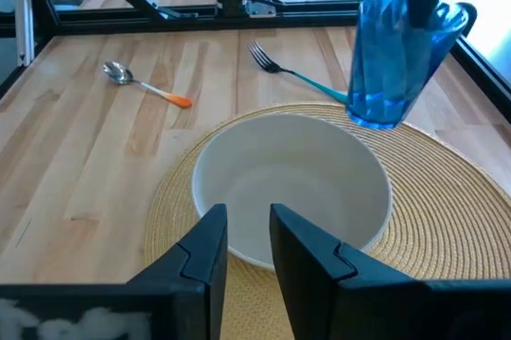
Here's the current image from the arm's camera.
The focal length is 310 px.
<question>Which side of the teal-handled fork at [263, 60], left or right from the camera's view, can a gripper come in from sideways with no risk of bumping the spoon at [120, 75]?
Options: left | right</question>
<answer>right</answer>
<question>If the teal-handled fork at [263, 60] were mistakenly moved to exactly where the spoon at [120, 75] is, would it shift to the right or left?
Options: left | right</question>
<answer>left</answer>
